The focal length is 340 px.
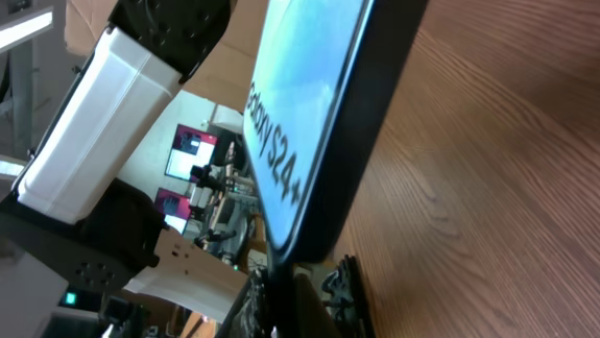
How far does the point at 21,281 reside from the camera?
451.5cm

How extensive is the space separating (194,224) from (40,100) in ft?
10.04

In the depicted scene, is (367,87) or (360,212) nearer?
(367,87)

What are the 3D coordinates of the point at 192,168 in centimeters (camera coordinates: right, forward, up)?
(-93.4, 291.6, 0.5)

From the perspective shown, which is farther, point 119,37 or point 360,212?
point 360,212

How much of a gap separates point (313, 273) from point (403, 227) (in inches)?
10.83

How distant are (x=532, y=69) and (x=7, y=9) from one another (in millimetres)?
4822

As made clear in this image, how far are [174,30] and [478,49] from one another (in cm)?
44.7

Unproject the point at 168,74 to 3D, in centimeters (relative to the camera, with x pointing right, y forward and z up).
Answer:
(-8.8, 22.2, 6.3)

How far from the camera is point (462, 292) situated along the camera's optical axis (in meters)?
0.39

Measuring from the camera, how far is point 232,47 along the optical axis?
0.83 metres

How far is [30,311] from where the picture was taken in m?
4.45

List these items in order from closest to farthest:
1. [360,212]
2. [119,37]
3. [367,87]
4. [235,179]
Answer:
[367,87] → [119,37] → [360,212] → [235,179]

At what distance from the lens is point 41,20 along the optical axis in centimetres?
346.9

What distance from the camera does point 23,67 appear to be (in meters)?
3.72

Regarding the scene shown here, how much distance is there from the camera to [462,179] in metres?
0.44

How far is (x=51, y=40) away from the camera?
386.9 cm

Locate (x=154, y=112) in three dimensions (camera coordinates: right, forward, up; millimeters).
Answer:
(-105, 241, 41)

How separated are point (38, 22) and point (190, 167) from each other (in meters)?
2.32

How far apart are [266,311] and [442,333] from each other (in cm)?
40.3

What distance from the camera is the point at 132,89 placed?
0.23 meters

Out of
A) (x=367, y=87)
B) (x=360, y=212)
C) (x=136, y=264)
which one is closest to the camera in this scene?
(x=367, y=87)

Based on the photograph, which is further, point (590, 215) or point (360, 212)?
point (360, 212)
